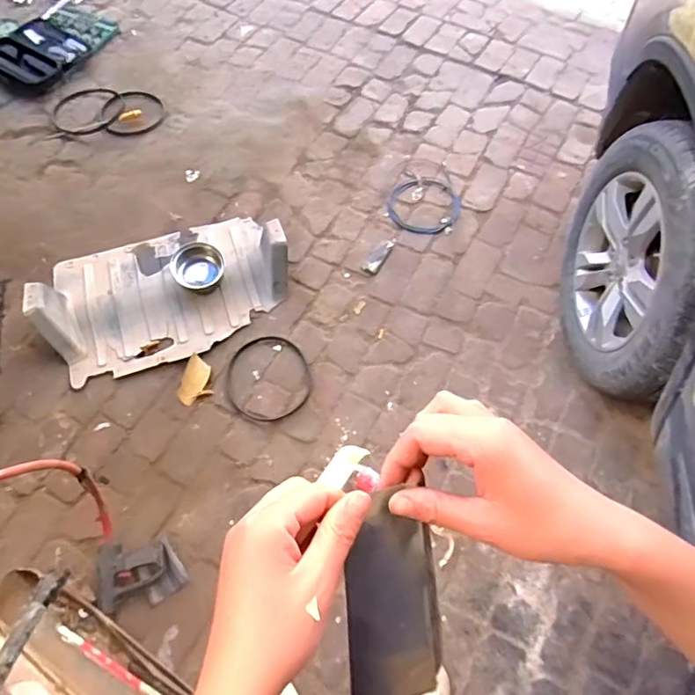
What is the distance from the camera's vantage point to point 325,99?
212.7cm

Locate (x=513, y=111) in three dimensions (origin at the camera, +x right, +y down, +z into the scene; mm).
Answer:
(627, -893, 2026)

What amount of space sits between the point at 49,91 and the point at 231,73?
70.8 centimetres

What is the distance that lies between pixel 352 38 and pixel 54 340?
5.644 ft

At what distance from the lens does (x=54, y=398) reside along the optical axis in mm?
1548

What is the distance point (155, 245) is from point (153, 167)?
0.363 meters

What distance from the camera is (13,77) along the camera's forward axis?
2084mm

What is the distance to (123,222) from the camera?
1.832 m

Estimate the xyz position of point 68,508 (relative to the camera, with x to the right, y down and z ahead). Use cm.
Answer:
(-74.4, 42.8, 142.8)

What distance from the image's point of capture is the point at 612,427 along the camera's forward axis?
151.6 cm

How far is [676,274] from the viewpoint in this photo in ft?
3.451

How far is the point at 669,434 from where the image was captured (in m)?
1.049

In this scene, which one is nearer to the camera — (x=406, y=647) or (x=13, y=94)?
(x=406, y=647)

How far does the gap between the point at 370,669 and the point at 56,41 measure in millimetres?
2651

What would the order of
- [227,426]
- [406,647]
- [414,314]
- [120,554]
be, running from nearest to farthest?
[406,647] < [120,554] < [227,426] < [414,314]

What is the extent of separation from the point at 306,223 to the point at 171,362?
63.6cm

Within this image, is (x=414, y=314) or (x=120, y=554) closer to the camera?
(x=120, y=554)

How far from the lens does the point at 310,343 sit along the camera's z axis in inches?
63.59

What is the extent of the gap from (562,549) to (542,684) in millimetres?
1192

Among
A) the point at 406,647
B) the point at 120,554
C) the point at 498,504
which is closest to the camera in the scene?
the point at 498,504

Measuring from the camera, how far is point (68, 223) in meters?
1.816

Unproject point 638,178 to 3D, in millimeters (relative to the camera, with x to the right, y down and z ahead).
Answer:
(682, -397, 1258)

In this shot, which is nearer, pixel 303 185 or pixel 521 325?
pixel 521 325
